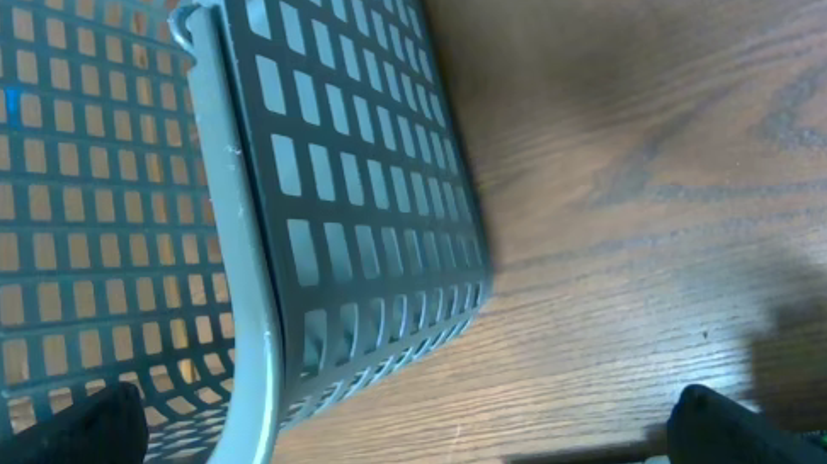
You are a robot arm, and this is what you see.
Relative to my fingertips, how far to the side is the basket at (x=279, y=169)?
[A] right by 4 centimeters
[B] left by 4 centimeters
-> B
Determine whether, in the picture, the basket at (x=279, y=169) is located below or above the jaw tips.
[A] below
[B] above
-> B
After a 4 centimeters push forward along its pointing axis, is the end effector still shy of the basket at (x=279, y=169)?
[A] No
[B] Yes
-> B
